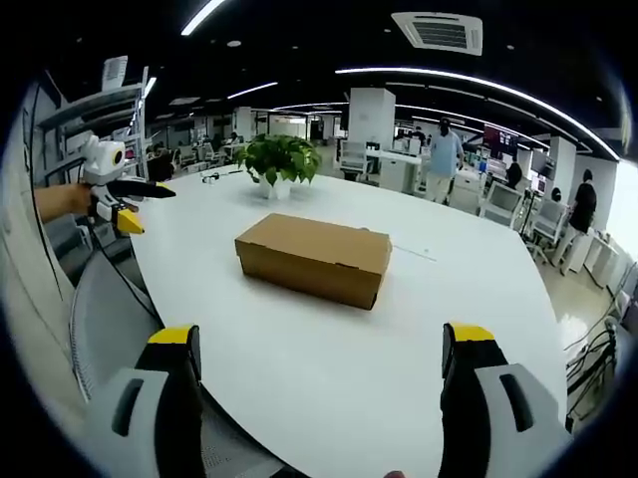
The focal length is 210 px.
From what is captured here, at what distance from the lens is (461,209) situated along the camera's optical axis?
2.51 metres

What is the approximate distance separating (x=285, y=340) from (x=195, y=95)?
7011 millimetres

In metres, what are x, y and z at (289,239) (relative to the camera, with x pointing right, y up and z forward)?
(-0.061, -0.008, 0.420)

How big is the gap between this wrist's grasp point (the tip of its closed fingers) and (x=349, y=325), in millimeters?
243

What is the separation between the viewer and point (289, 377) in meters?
0.25

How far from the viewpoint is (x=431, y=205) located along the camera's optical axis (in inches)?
37.38

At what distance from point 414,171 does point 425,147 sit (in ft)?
7.44

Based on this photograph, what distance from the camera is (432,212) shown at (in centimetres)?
85.9

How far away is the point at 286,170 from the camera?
2.646 feet

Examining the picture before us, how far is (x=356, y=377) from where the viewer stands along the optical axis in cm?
25.2

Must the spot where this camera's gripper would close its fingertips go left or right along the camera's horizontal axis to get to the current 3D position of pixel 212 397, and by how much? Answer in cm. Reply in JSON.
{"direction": "left", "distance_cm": 16.2}

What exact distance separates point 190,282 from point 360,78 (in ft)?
19.08

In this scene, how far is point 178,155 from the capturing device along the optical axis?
4.81 metres

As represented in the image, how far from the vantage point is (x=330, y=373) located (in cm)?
25.9

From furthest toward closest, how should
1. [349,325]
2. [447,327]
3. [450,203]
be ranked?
1. [450,203]
2. [349,325]
3. [447,327]

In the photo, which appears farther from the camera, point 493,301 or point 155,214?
point 155,214

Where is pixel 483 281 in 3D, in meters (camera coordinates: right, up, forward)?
(0.445, -0.125, 0.433)

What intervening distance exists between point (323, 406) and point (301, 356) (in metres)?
0.09

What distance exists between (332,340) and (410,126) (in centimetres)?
681.5

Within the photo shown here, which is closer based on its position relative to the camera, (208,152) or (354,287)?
(354,287)

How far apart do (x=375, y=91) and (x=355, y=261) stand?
604.6 cm

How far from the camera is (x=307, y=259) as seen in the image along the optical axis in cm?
36.8

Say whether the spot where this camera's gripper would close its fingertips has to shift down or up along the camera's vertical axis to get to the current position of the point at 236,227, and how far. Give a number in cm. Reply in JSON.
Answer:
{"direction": "up", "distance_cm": 8.2}

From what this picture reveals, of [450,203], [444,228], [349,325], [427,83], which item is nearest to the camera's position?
[349,325]

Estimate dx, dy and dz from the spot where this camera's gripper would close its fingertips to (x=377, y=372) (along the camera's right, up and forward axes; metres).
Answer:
(0.074, -0.150, 0.129)

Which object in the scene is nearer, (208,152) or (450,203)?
(450,203)

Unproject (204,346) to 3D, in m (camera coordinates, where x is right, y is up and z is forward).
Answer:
(-0.192, -0.184, 0.276)
